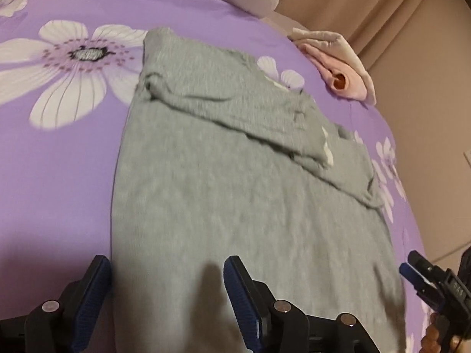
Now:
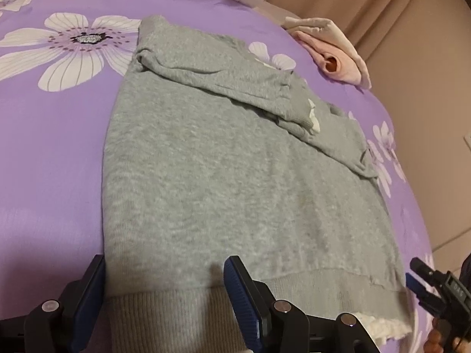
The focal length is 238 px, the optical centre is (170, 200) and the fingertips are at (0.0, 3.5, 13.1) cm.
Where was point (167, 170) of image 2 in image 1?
[182, 239]
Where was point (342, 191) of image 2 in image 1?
[351, 229]
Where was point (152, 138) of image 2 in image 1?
[166, 196]
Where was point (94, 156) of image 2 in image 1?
[100, 221]
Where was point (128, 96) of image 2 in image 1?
[137, 137]
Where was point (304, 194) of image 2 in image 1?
[319, 246]
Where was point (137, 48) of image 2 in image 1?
[144, 70]
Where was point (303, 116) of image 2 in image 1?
[318, 150]
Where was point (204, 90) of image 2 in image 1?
[219, 124]
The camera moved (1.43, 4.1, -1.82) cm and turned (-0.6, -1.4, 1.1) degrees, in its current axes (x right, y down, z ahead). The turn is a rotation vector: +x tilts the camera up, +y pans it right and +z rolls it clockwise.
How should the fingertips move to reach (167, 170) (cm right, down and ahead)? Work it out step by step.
Match in image 1: (182, 239)
Lens distortion: small
Without the rotation = (182, 239) rotated by (0.6, 1.4, -1.1) degrees = (189, 236)
Parallax in y = 236 − 170 = 66 px
Pixels from centre = 236 − 200 = 36 px
Depth = (focal length × move down − pixels from centre × move ahead) / parallax = (238 × 4.1 − 36 × (-1.82)) / 66 = (975.8 − (-65.52)) / 66 = 1041.32 / 66 = 15.8 cm
Right of the camera = (x − centre x) × depth / focal length = (167 − 170) × 15.8 / 238 = -0.2 cm
Down from the camera = (y − centre y) × depth / focal length = (170 − 200) × 15.8 / 238 = -2.0 cm
From the fingertips = (right, down, depth) − fingertips = (-0.2, -2.0, 15.8) − (0.0, 3.5, 13.1) = (-0.2, -5.5, 2.7) cm
Between the fingers? no
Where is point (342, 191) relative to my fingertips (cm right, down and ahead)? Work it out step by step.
Match in image 1: (351, 229)
Lens distortion: too large to triangulate
Estimated depth ≈ 24.4 cm
Right of the camera ≈ 21.7 cm
Down from the camera ≈ -1.2 cm
From the fingertips = (right, down, depth) − fingertips = (21.7, -1.2, 24.4) − (0.0, 3.5, 13.1) = (21.7, -4.7, 11.3) cm
Between the fingers? no
